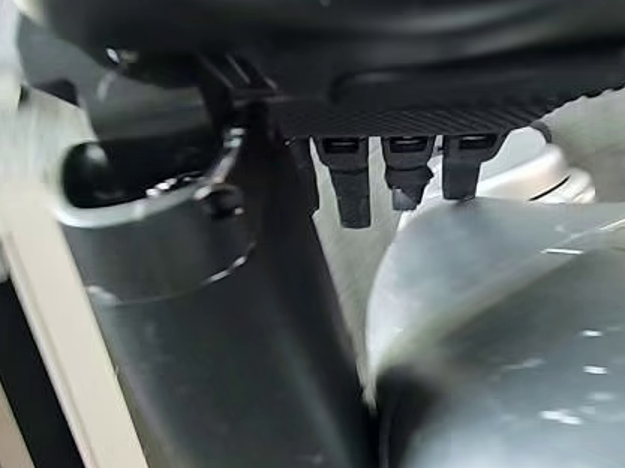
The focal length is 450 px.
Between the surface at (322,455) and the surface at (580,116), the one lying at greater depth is the surface at (580,116).
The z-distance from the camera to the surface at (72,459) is 0.84 meters.
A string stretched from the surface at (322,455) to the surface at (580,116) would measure 0.54 meters.
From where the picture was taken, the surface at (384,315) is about 0.12 meters away.
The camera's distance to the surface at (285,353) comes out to 0.07 meters.
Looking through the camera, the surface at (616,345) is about 0.06 meters away.
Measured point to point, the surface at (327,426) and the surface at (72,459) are 0.95 meters apart.
